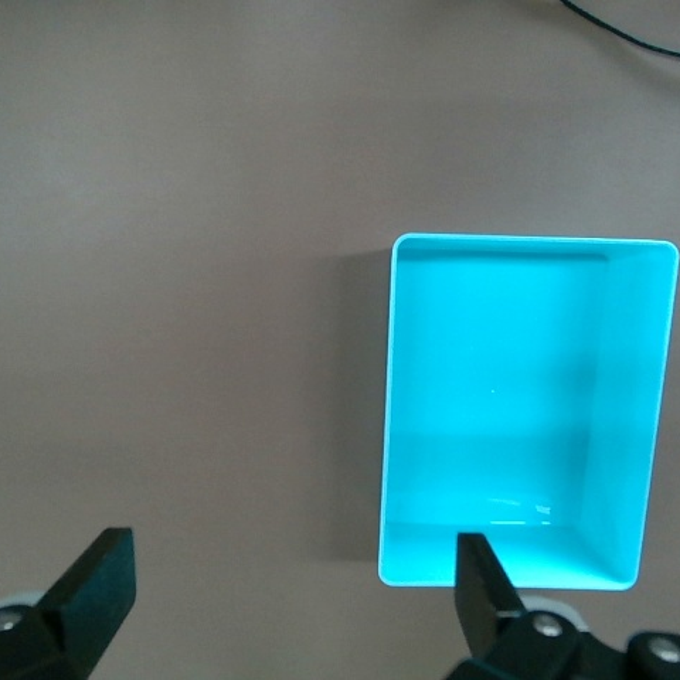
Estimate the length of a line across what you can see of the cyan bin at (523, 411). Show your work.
True span ≈ 25.6 cm
Opposite edges: (386, 408), (659, 419)
Span in the image = √((659 − 386)² + (419 − 408)²) = 273 px
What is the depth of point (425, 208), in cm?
54.8
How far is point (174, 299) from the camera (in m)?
0.563
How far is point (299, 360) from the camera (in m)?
0.574
